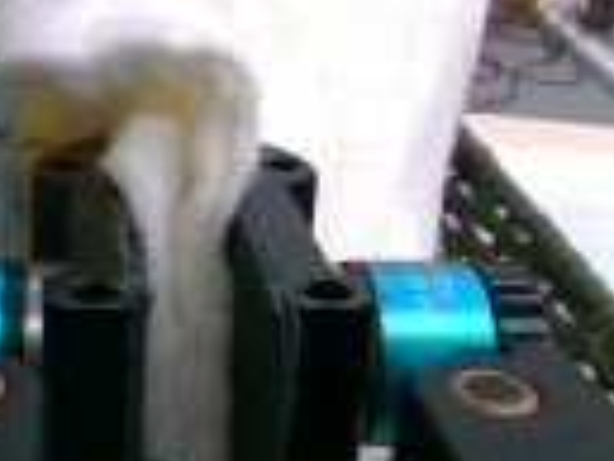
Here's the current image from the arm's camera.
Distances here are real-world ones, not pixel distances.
Input: how far apart pixel 64,111 and pixel 606,35
Roughly is fine.
Output: Somewhere around 291 centimetres.
Input: Who's farther from the camera here, pixel 611,282 or pixel 559,87?
Output: Pixel 559,87 lies farther out.
Input: Measure the straight-line distance from pixel 283,206 to pixel 611,282. Roughly is fine.
Output: Roughly 45 centimetres.
Input: How far off is pixel 606,35 from whoever took this picture? Roughly is fine.
Output: I'd say 287 centimetres.
Input: How much distance lies between pixel 559,87 and pixel 30,282, point to point? Roughly is fine.
Output: Straight line: 257 centimetres.
